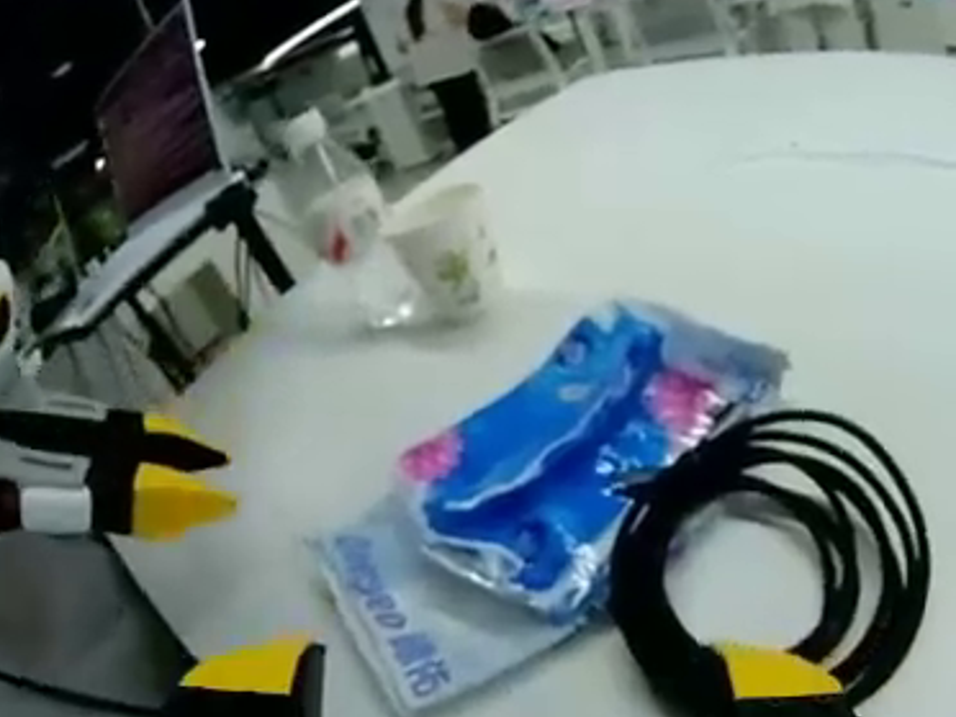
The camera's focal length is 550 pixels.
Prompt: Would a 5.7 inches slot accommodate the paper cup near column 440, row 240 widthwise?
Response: yes

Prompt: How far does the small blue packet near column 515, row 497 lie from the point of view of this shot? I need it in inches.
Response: Along the camera's viewing axis, the small blue packet near column 515, row 497 is 8.0 inches out.

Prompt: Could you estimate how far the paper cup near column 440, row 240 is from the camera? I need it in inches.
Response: The camera is separated from the paper cup near column 440, row 240 by 13.4 inches.

